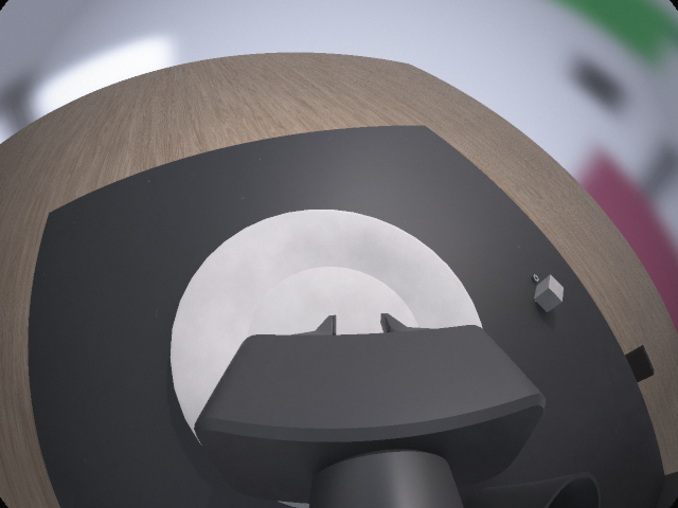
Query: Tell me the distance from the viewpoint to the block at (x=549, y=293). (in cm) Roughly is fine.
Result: 23
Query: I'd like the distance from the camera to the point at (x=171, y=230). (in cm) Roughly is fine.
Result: 21
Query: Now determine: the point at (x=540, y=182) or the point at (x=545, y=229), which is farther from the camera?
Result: point at (x=540, y=182)
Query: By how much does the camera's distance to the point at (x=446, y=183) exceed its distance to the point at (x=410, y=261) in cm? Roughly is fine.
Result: 12
